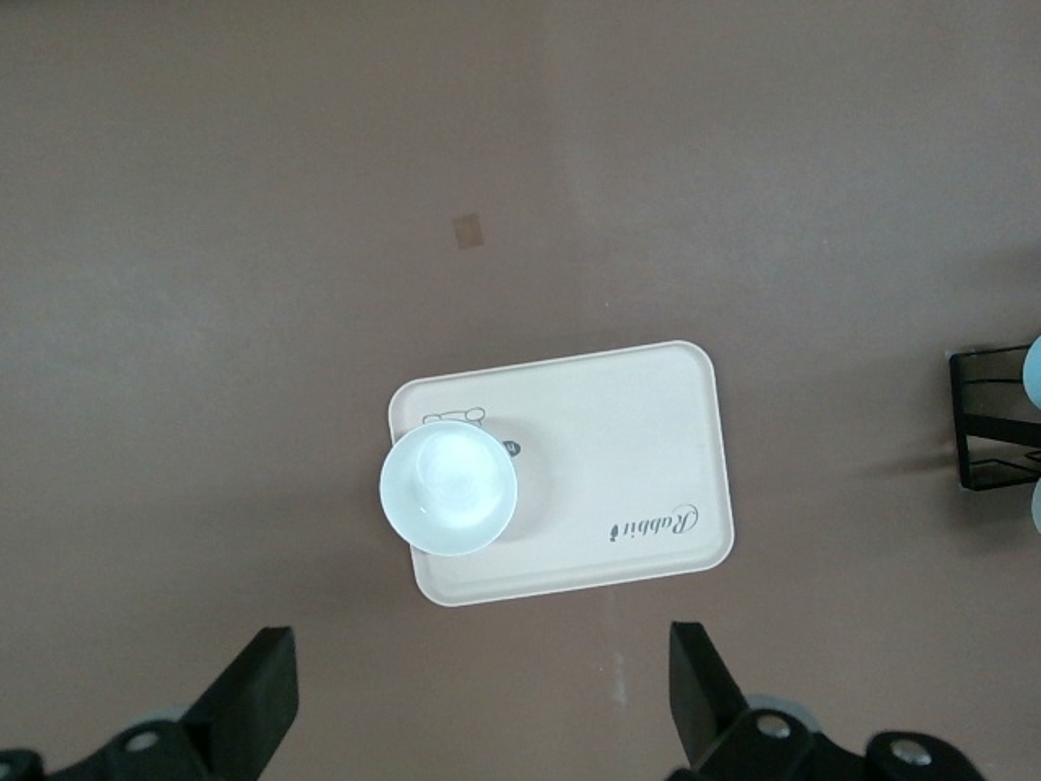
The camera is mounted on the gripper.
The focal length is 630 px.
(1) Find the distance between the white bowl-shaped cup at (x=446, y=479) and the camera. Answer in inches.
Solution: Depth: 23.0 in.
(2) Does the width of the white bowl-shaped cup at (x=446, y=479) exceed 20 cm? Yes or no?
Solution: no
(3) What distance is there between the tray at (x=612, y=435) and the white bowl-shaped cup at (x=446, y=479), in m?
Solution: Close to 0.160 m.
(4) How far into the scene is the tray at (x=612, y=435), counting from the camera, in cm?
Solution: Its depth is about 59.6 cm.
